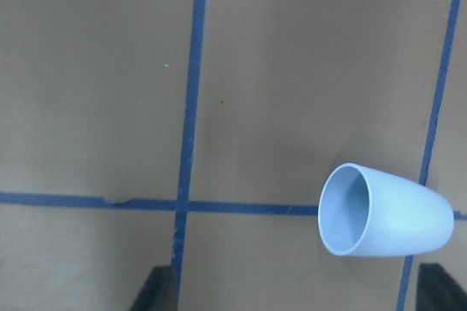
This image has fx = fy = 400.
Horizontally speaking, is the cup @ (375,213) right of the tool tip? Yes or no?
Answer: Yes.
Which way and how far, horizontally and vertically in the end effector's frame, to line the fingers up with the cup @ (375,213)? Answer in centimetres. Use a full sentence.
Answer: Aligning the claw with the cup @ (375,213) in the gripper frame takes 7.1 cm to the right and 2.2 cm down.
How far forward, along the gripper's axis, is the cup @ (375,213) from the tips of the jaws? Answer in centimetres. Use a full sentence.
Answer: Ignoring sideways offset, the cup @ (375,213) is ahead of the fingertips along the tool axis by 16.0 cm.
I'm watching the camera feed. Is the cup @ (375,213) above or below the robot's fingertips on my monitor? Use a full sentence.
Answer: The cup @ (375,213) appears above the robot's fingertips in the 2D image.
